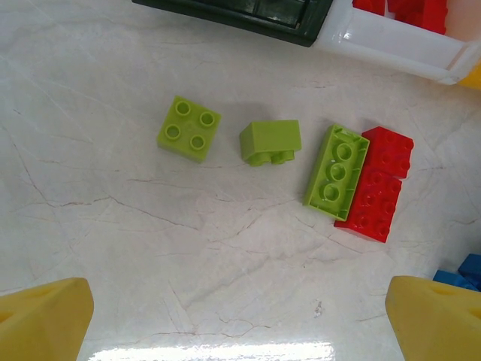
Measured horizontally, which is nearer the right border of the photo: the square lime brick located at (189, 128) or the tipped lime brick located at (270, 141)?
the tipped lime brick

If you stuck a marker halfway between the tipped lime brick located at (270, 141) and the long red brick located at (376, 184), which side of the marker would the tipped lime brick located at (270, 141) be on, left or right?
left

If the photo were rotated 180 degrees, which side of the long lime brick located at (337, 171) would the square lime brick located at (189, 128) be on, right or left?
right

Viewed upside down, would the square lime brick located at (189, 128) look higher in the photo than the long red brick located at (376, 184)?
no

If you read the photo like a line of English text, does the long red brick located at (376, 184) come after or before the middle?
after

